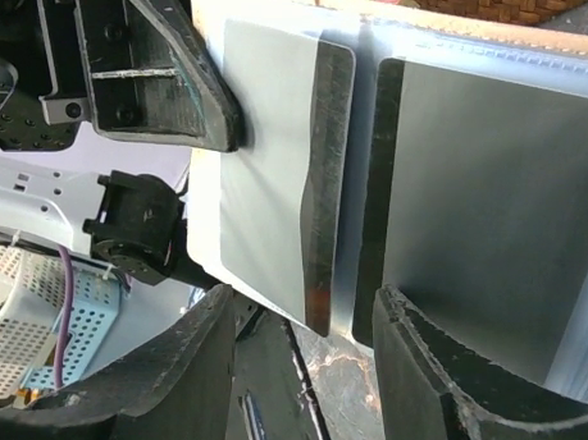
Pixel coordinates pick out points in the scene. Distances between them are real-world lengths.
(1) Please determine how far apart the spot at (505, 65) and the spot at (315, 297) are.
Solution: 8.5 cm
(2) Could you estimate how far the spot at (237, 151) is from the camera?
Solution: 17.1 cm
(3) What's the distance from my viewpoint to the spot at (446, 257)?
Solution: 13.0 cm
(4) Which one is less deep in the scene, the spot at (505, 65) or the spot at (313, 166)?
Solution: the spot at (505, 65)
(5) Next: the spot at (446, 328) or the spot at (315, 297), which is closer to the camera?
Solution: the spot at (446, 328)
